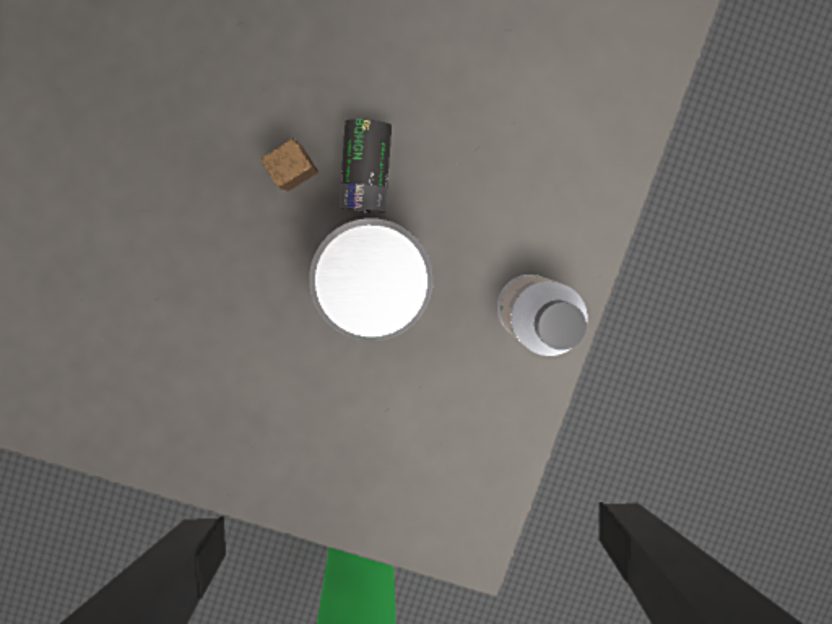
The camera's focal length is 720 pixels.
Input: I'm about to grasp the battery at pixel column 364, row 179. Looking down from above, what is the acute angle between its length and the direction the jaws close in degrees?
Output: Approx. 84°.
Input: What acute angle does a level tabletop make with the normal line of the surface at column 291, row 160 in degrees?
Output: Approx. 89°.
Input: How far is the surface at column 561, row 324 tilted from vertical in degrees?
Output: Approx. 90°.
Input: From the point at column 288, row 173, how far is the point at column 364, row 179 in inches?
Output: Approx. 2.2 inches.
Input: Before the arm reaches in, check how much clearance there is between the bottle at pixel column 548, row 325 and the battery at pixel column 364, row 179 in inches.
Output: Approx. 4.1 inches.
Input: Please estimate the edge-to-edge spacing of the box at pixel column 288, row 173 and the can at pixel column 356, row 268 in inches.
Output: Approx. 1.7 inches.
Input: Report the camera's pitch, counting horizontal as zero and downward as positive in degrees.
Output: Approx. 82°.
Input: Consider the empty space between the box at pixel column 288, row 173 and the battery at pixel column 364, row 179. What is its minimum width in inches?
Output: Approx. 0.7 inches.
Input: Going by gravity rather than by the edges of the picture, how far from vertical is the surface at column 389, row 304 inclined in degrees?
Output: Approx. 90°.
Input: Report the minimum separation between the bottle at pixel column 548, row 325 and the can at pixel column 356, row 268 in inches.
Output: Approx. 2.3 inches.
